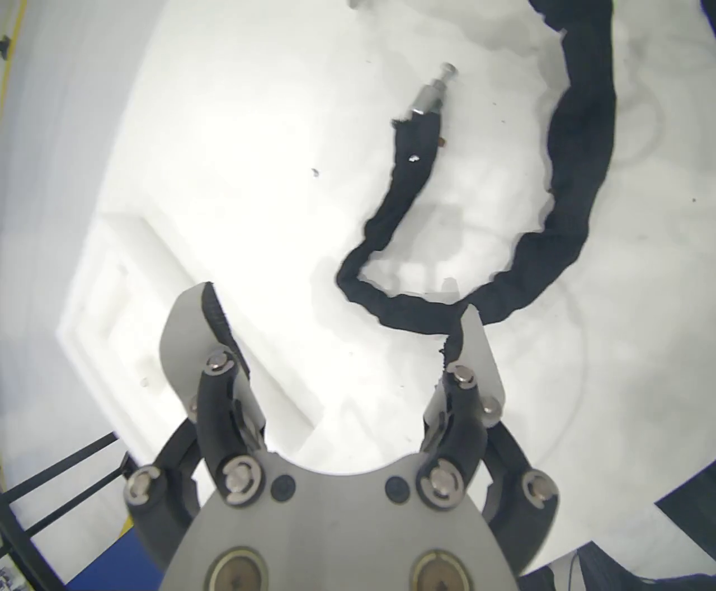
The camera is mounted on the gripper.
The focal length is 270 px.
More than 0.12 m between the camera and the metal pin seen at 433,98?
Yes

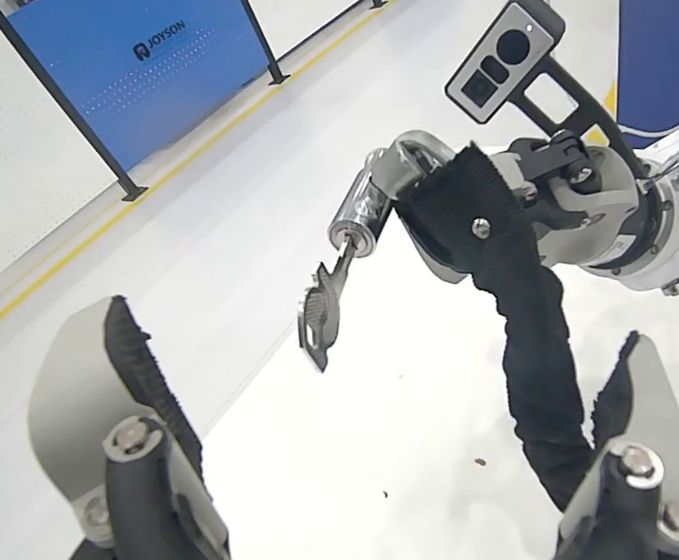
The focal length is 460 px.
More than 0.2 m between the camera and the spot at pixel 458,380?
Yes

